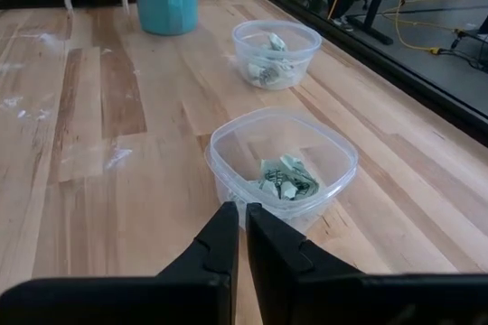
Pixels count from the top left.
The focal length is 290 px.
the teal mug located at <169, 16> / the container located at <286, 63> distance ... 23 centimetres
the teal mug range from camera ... 45 centimetres
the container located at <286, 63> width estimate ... 9 centimetres
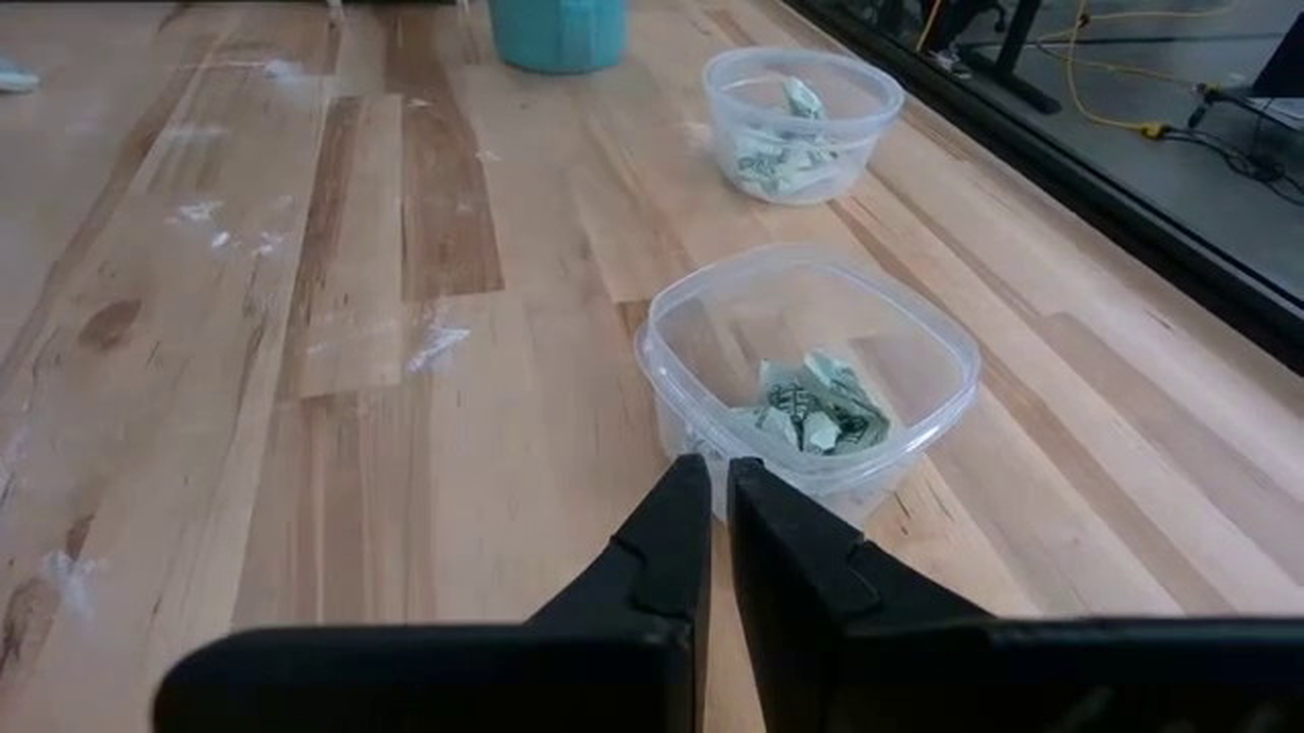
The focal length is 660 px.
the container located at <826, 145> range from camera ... 33 centimetres
